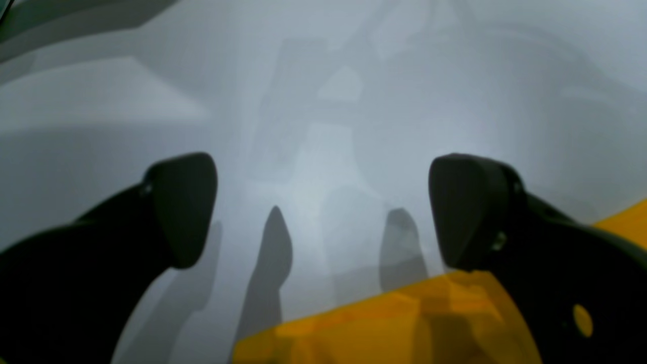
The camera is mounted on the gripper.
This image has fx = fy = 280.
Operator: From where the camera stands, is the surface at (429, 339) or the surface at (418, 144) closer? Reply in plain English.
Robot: Weighing the surface at (429, 339) against the surface at (418, 144) for camera distance, the nearer is the surface at (429, 339).
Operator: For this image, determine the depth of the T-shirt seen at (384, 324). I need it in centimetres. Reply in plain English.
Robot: From where the picture was taken, the T-shirt seen at (384, 324) is about 12.7 centimetres away.
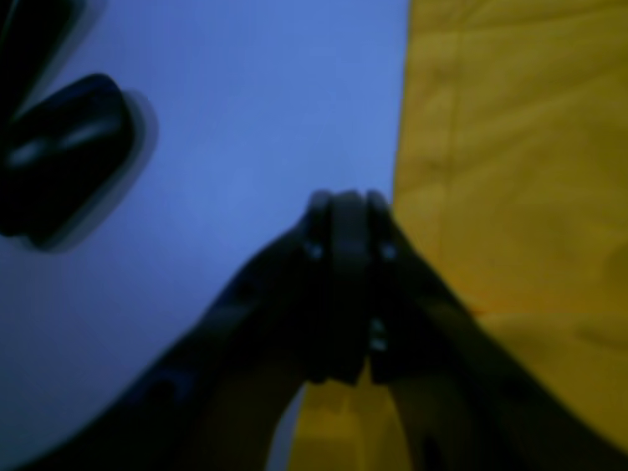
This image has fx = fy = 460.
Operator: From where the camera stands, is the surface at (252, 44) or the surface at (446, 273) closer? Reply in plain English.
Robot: Weighing the surface at (252, 44) against the surface at (446, 273) for camera distance, the nearer is the surface at (446, 273).
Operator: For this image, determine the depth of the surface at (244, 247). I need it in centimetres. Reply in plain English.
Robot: From where the picture was taken, the surface at (244, 247) is about 20.6 centimetres away.
